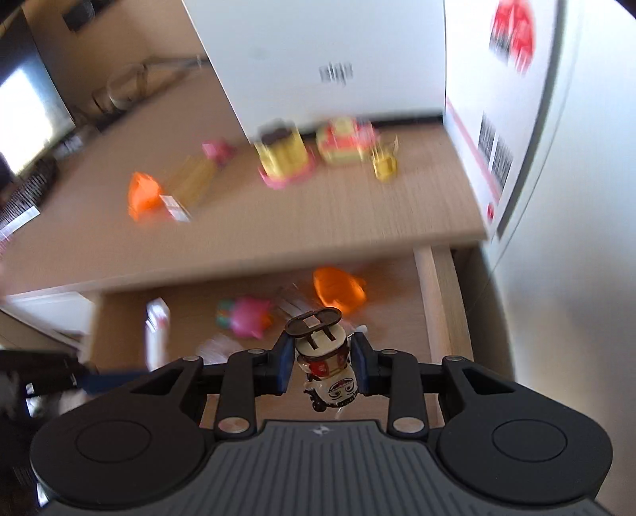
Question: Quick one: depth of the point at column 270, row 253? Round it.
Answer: 24 centimeters.

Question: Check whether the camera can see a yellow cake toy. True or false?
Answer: True.

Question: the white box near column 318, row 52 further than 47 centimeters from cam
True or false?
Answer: False.

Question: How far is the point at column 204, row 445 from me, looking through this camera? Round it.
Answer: 5 centimeters.

